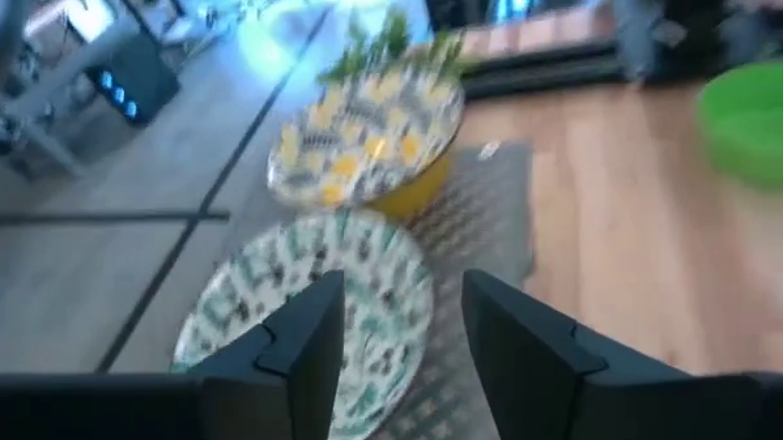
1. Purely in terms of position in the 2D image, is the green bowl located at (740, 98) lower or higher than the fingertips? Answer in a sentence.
In the 2D image, the green bowl located at (740, 98) appears higher than the fingertips.
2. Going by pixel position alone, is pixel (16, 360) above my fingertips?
No.
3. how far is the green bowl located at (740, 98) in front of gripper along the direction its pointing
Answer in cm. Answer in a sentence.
Counting only the direction the gripper points, the green bowl located at (740, 98) is ahead of the jaw tips by 29.3cm.
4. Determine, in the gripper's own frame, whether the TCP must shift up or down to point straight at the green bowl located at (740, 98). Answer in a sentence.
For pointing at the green bowl located at (740, 98), the required vertical shift in the gripper frame is up.
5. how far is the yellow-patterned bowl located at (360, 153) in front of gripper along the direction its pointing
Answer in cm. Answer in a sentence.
Counting only the direction the gripper points, the yellow-patterned bowl located at (360, 153) is ahead of the jaw tips by 17.5cm.
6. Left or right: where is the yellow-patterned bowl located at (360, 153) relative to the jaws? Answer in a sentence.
The lateral correction needed for the yellow-patterned bowl located at (360, 153) is to the left.
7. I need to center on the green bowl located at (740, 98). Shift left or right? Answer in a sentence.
Compared with the jaws, the green bowl located at (740, 98) is off to the right.
